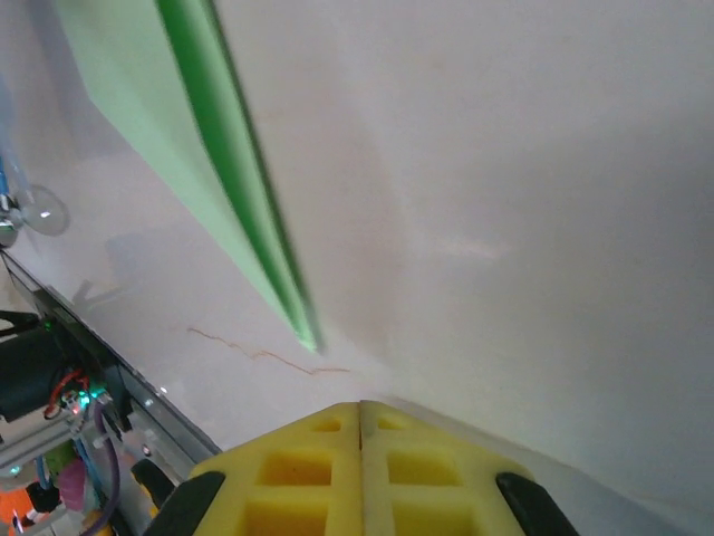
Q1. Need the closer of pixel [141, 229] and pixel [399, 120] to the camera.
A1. pixel [399, 120]

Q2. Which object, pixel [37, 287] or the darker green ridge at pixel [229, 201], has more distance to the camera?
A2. pixel [37, 287]

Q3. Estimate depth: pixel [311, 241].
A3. about 9.8 centimeters

